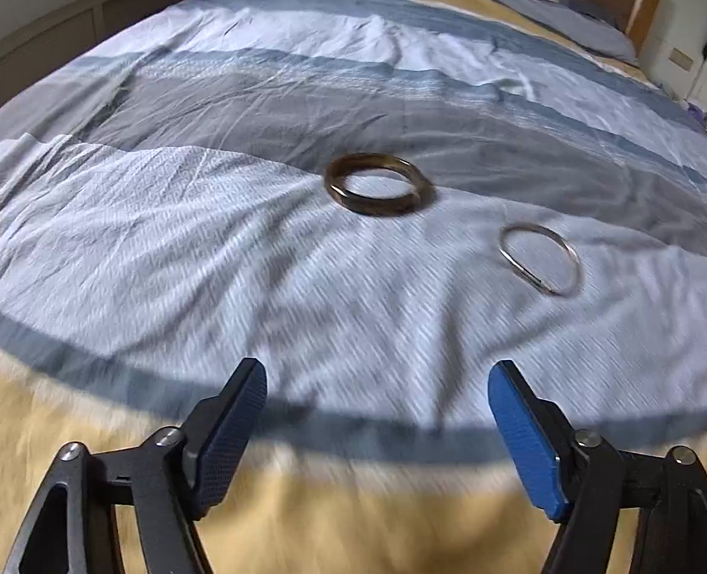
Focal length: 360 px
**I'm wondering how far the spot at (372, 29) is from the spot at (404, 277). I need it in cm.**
55.6 cm

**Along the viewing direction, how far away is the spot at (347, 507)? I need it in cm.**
13.4 cm

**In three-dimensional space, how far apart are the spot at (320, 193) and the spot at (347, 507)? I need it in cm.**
19.6 cm

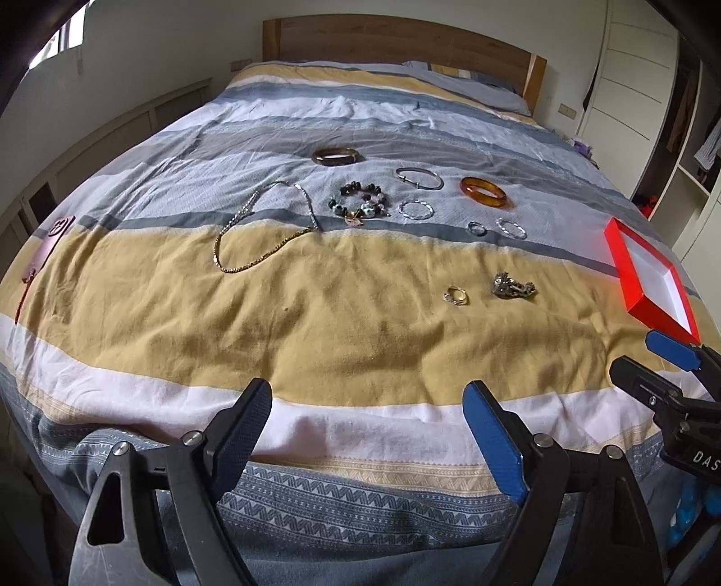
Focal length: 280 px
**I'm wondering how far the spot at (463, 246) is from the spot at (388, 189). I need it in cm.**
12.6 cm

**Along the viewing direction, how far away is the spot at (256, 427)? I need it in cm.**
8.9 cm

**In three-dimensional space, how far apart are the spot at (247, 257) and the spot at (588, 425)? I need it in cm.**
33.6 cm

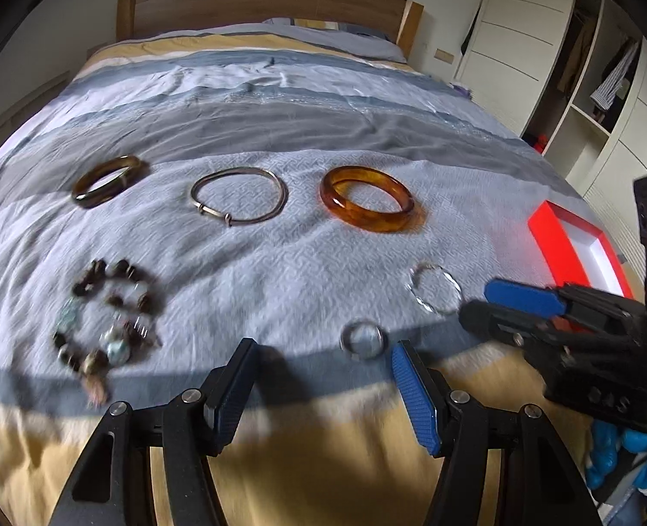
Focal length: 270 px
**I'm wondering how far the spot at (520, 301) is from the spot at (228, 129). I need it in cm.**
29.9 cm

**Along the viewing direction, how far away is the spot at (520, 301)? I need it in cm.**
13.7 cm

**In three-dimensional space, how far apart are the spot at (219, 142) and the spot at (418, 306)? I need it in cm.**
21.9 cm

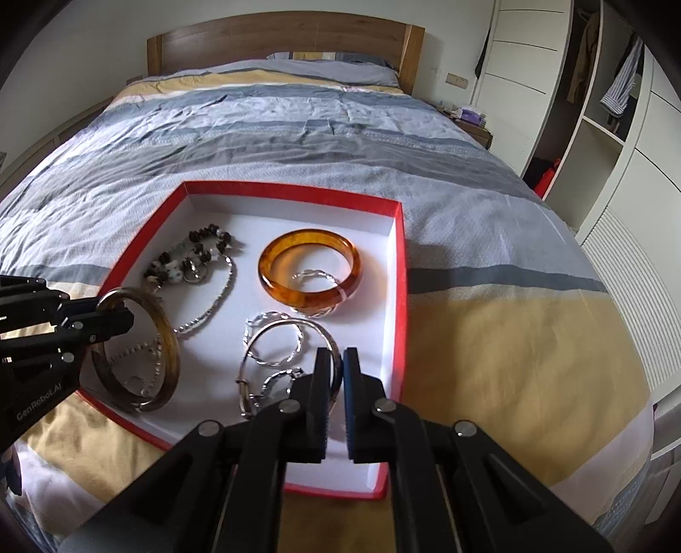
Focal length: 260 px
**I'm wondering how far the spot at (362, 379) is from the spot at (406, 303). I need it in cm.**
6.3 cm

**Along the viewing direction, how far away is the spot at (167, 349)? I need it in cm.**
11.5 cm

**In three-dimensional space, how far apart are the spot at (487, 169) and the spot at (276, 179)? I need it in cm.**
40.3 cm

